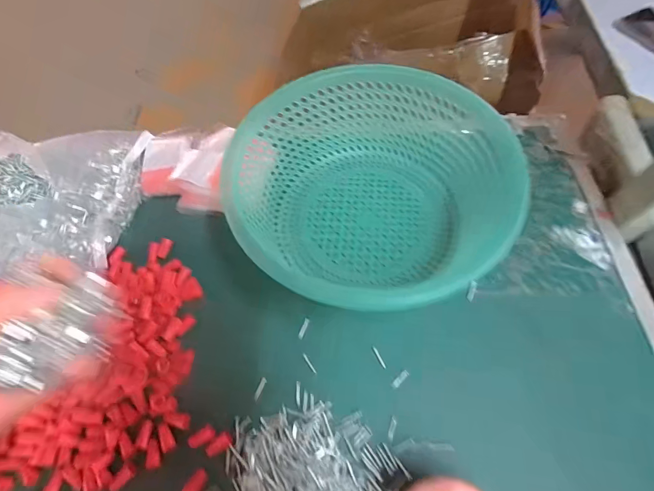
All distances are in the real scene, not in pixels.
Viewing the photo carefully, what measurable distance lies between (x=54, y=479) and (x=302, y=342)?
24.3 cm

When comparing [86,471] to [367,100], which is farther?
[367,100]

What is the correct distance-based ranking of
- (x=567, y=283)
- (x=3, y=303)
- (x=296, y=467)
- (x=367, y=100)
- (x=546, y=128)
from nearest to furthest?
(x=3, y=303) < (x=296, y=467) < (x=567, y=283) < (x=367, y=100) < (x=546, y=128)

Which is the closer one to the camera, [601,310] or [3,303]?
[3,303]

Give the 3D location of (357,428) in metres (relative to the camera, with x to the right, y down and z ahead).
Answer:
(0.027, 0.163, 0.327)

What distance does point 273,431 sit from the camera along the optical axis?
1.065 ft

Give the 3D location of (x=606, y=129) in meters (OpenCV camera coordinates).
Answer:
(0.364, -0.151, 0.477)

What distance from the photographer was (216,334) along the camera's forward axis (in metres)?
0.37

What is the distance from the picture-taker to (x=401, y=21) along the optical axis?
1.17 m

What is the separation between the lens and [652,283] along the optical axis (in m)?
0.40

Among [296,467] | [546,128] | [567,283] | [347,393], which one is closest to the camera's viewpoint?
[296,467]

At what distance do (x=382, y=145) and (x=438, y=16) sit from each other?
92.4 centimetres

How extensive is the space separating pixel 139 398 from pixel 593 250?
19.30 inches

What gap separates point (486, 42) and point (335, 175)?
617mm

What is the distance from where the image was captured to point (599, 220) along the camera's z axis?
1.361 feet

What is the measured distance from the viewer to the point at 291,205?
0.44 m

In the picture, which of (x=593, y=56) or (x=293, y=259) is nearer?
(x=293, y=259)

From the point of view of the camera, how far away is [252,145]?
37.6 centimetres

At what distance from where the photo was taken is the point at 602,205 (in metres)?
0.42

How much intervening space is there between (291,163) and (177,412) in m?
0.29

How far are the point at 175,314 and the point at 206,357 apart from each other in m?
0.06

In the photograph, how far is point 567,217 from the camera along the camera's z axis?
16.42 inches

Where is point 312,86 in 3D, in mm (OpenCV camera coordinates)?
(-16, -175, 403)
